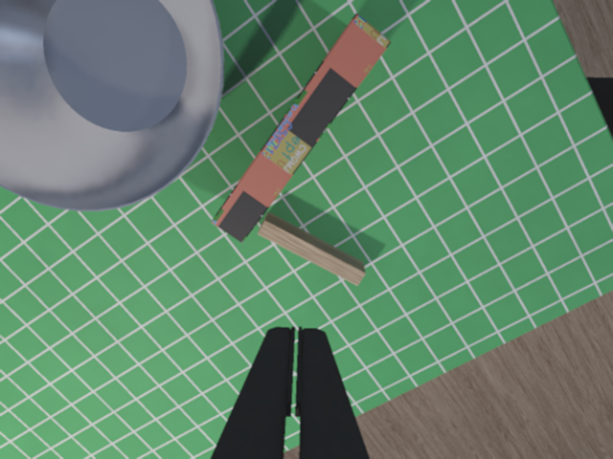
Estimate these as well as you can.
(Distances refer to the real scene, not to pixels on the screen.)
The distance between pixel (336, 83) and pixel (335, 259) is 12.5 cm.
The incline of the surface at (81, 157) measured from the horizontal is 54 degrees.
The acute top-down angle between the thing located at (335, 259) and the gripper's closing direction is 26 degrees.
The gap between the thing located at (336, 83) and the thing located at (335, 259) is 0.6 cm.
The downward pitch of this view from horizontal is 70 degrees.
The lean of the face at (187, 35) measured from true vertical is 43 degrees.
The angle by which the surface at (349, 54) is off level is 0 degrees.
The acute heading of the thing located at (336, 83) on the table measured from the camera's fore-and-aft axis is 32 degrees.
